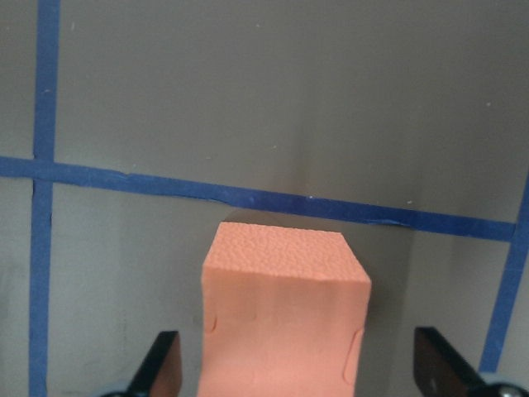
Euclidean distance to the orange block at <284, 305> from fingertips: 3.6 cm.
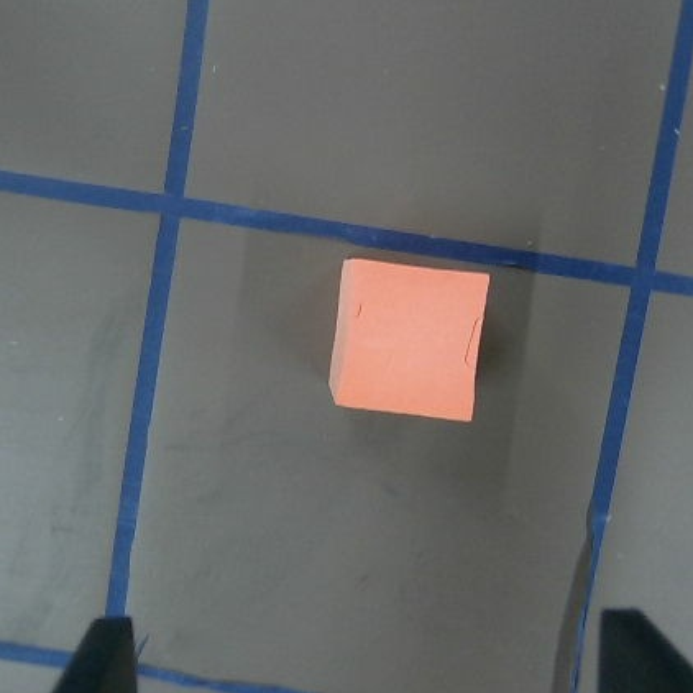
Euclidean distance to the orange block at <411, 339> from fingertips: 17.4 cm.
